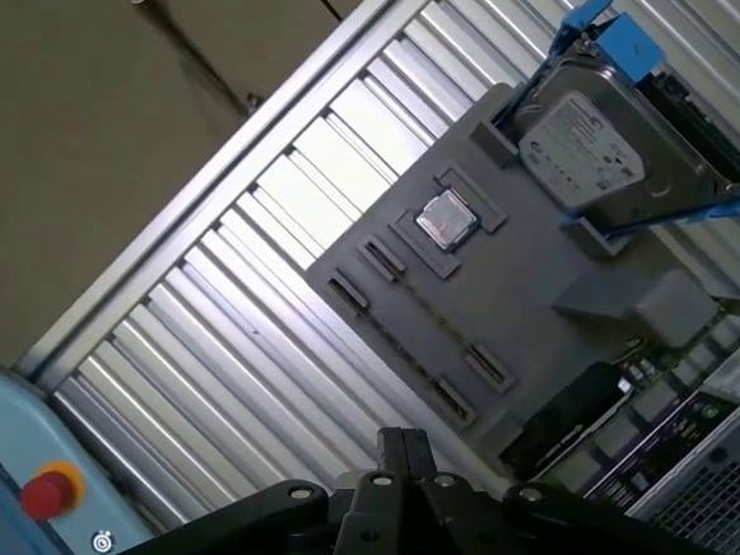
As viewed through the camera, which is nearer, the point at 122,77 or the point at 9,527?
the point at 9,527

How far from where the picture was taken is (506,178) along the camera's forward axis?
36.8 centimetres

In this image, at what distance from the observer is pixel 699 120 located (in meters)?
0.22

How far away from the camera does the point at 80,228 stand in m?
1.19

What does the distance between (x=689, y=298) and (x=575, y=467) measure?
0.20 metres

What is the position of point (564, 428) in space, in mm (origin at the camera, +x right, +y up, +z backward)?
(117, -91, -301)

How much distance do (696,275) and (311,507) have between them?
1.209ft

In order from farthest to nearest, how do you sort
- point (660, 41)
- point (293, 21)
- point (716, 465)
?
point (293, 21) > point (660, 41) > point (716, 465)

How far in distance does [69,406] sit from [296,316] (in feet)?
0.63

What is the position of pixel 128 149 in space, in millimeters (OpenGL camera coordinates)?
(-572, 302, -1185)

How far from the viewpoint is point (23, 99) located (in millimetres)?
1196

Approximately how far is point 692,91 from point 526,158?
14.3cm

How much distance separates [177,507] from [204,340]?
0.430 feet

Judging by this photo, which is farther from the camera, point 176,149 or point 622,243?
point 176,149

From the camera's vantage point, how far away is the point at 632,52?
0.22 metres

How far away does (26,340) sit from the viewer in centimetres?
120.5

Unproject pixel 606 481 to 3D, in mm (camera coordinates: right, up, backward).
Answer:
(172, -148, -360)

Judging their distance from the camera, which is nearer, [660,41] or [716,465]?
[716,465]

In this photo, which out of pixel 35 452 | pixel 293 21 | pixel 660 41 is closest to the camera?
pixel 35 452

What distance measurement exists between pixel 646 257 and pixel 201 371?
13.44 inches

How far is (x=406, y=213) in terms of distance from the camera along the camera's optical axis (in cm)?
36.2

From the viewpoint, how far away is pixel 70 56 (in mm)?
1192

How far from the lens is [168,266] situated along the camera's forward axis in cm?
38.1
